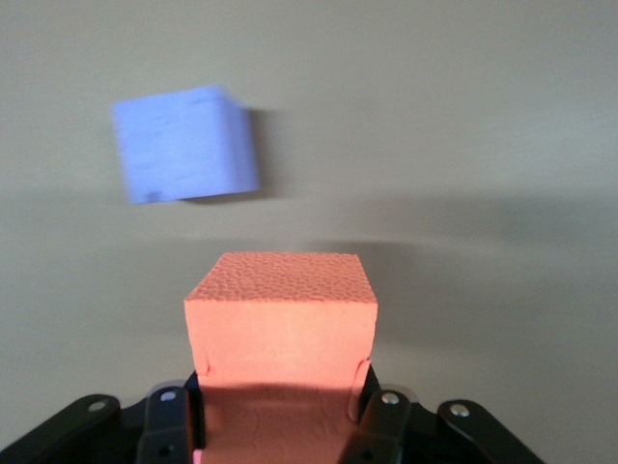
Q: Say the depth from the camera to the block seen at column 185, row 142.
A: 21.5 centimetres.
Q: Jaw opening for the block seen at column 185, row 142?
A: 5.9 centimetres.
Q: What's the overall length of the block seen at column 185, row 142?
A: 8.5 centimetres.
